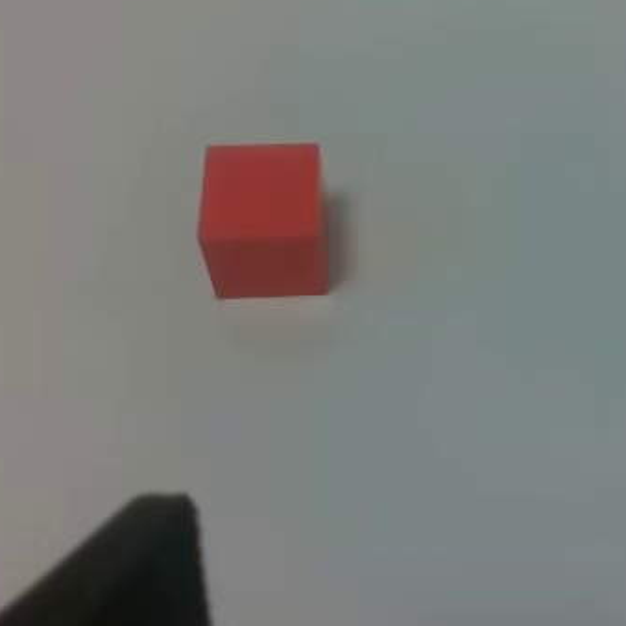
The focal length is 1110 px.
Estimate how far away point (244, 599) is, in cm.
34.1
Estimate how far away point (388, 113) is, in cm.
46.1
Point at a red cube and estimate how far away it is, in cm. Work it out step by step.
Location: (261, 220)
Endpoints: (264, 144), (264, 298)
Size in the image = 298 - 144 = 154 px
Real size ≈ 5.5 cm
Depth = focal length · real size / size in the image = 1110 · 5.5 / 154 = 39.6 cm
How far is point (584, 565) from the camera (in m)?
0.35
